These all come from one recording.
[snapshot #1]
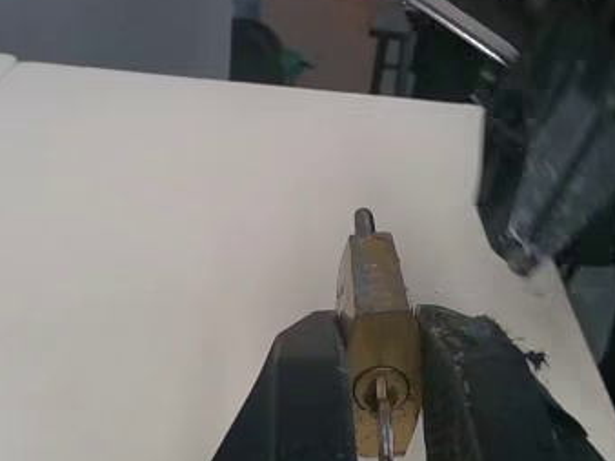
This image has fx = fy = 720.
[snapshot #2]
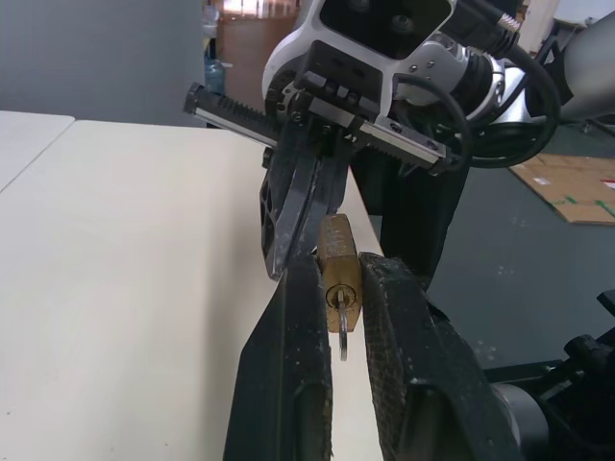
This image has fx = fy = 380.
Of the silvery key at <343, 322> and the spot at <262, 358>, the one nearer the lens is the spot at <262, 358>.
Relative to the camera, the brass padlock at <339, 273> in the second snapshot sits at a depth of nine centimetres.
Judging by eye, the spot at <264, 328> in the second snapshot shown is seven centimetres from the camera.
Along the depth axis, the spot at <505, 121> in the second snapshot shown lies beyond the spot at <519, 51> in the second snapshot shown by twelve centimetres.
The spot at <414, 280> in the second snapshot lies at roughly eight centimetres from the camera.
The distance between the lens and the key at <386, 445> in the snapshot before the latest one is nine centimetres.
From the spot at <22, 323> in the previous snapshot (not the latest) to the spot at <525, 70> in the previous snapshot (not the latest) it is twenty-six centimetres.
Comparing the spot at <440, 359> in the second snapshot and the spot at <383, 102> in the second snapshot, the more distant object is the spot at <383, 102> in the second snapshot.
